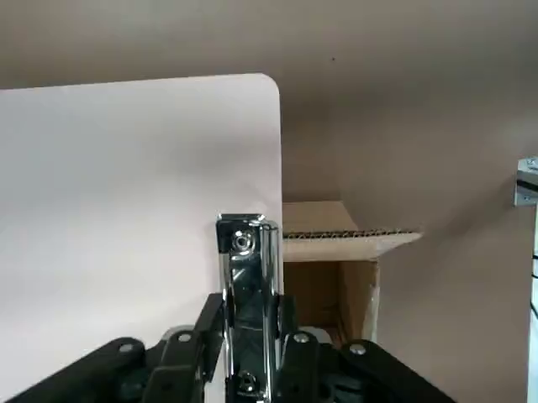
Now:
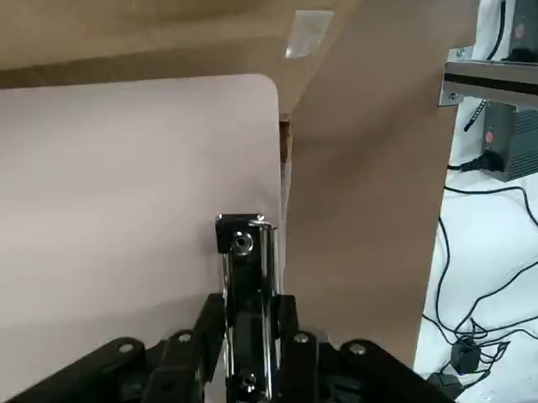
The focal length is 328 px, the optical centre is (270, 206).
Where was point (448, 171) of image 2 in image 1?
[534, 261]
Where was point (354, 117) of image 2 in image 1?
[431, 220]
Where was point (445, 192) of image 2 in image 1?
[534, 280]
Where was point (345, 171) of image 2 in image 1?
[426, 264]
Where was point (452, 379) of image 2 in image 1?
out of view
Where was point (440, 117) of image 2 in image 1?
[517, 214]
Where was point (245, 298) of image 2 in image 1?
moved
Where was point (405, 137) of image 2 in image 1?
[483, 233]
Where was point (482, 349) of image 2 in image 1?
out of view
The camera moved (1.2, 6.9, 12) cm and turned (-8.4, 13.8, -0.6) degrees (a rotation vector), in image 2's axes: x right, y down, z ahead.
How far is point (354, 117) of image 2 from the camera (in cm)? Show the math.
Match in image 1: (431, 220)
Lens distortion: small
Corrected for the turn = (431, 220) rotated by (8.4, -13.8, 0.6) degrees = (342, 174)
Parallax in y = 174 - 117 = 57 px
Pixels from centre = 174 - 206 = -32 px
Depth = (focal length × move down - pixels from centre × move ahead) / parallax = (328 × 6.9 - (-32) × 12) / 57 = (2263.2 - (-384)) / 57 = 2647.2 / 57 = 46.4 cm
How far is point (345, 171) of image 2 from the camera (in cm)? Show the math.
Match in image 1: (426, 264)
Lens distortion: small
Corrected for the turn = (426, 264) rotated by (8.4, -13.8, 0.6) degrees = (336, 214)
Parallax in y = 214 - 171 = 43 px
Pixels from centre = 214 - 206 = 8 px
Depth = (focal length × move down - pixels from centre × move ahead) / parallax = (328 × 6.9 - 8 × 12) / 43 = (2263.2 - 96) / 43 = 2167.2 / 43 = 50.4 cm
